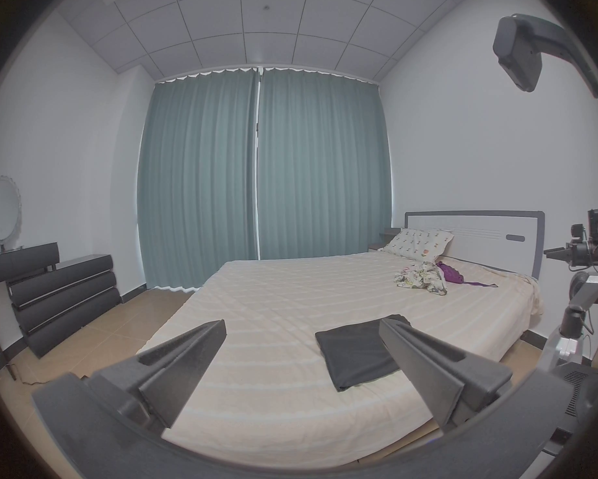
- the point at (205, 101) distance to camera: 1.59 m.
- est. distance the point at (215, 366) to the point at (331, 109): 2.62 m.
- depth reading for the point at (331, 109): 1.87 m.
- additional distance the point at (307, 89) beyond the point at (214, 292): 0.97 m.
- dist the point at (337, 340) to the point at (216, 170): 1.99 m.
